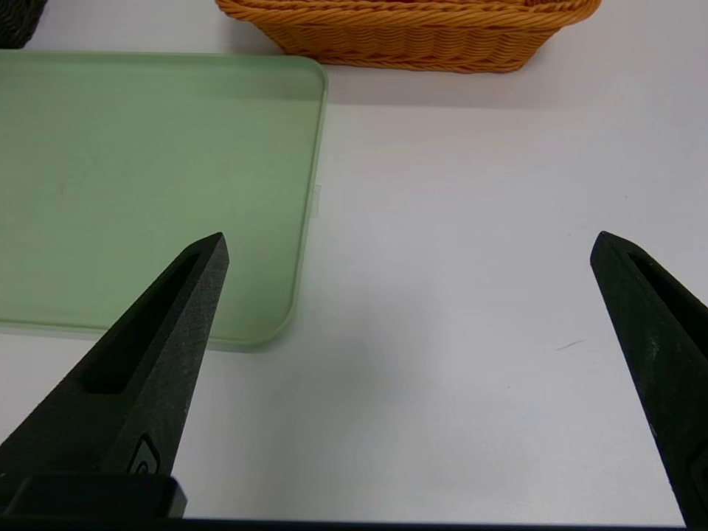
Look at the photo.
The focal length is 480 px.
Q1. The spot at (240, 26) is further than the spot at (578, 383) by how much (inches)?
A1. 6.2

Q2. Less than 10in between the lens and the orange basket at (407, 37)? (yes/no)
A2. no

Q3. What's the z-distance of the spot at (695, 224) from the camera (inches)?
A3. 14.3

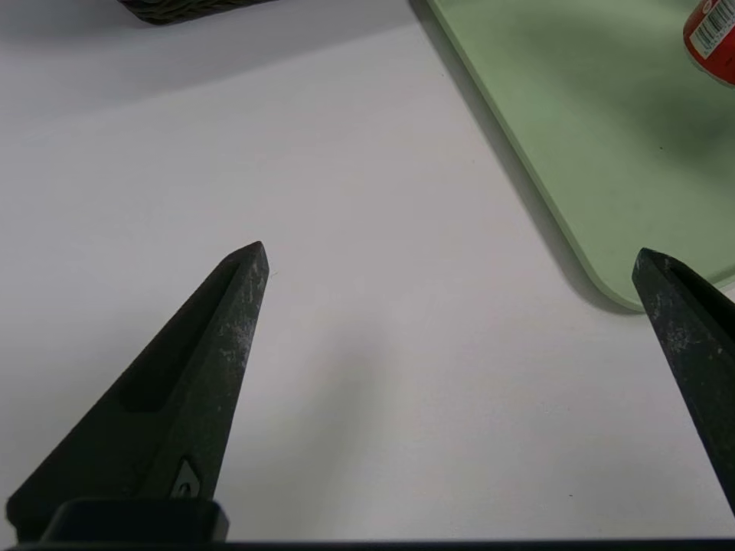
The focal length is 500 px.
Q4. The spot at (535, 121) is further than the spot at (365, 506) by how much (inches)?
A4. 2.8

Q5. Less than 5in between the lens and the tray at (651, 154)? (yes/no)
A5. no

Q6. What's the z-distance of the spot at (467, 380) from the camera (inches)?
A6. 9.0

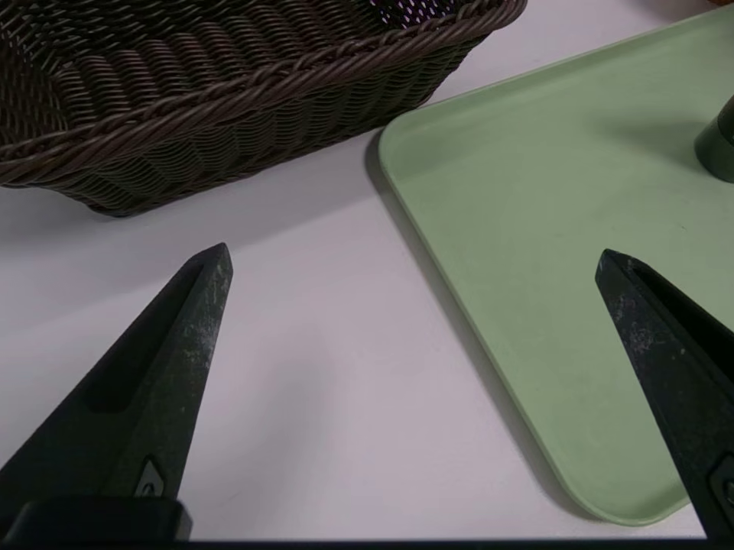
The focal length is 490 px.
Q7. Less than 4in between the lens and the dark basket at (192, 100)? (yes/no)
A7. no

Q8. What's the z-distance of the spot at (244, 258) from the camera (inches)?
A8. 11.6

